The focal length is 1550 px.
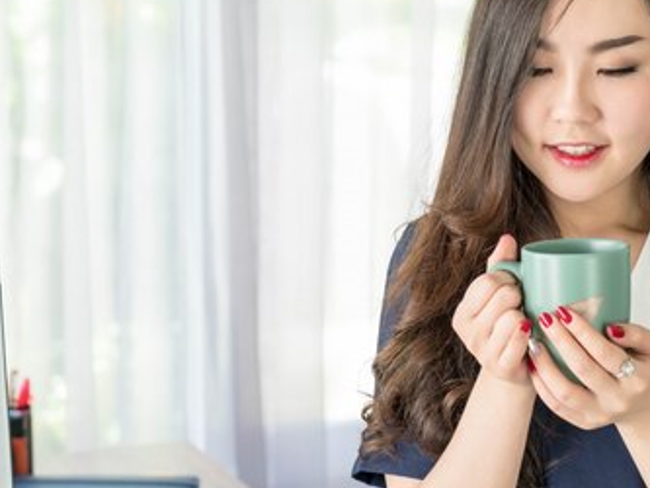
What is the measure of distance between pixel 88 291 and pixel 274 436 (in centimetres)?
40

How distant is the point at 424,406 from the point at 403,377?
0.03 metres

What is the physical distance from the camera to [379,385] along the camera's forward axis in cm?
136

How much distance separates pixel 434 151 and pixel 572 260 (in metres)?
1.52

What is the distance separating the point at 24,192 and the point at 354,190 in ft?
1.78

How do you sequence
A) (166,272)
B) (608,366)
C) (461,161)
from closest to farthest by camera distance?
(608,366) < (461,161) < (166,272)

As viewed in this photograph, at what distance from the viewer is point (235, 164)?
2.42 m

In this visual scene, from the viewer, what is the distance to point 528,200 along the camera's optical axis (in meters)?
1.36

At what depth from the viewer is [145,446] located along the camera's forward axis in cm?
230

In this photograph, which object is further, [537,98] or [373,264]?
[373,264]

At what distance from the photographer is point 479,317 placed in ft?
3.77

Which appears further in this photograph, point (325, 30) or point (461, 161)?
point (325, 30)

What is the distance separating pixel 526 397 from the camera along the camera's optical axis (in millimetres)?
1197

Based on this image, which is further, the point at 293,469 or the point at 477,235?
the point at 293,469

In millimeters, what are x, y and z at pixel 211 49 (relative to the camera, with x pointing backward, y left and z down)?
(-2400, 174, -298)

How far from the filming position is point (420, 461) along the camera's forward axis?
4.32 ft

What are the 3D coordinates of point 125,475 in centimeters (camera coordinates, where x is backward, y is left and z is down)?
(-215, 27, 32)

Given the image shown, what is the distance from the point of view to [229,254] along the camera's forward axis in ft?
8.03

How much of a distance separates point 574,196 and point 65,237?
49.7 inches

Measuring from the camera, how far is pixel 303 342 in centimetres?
254

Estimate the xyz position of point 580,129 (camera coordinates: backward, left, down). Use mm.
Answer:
(-1227, -203, -91)

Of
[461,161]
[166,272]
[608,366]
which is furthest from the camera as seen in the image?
[166,272]

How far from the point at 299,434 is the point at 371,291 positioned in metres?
0.26
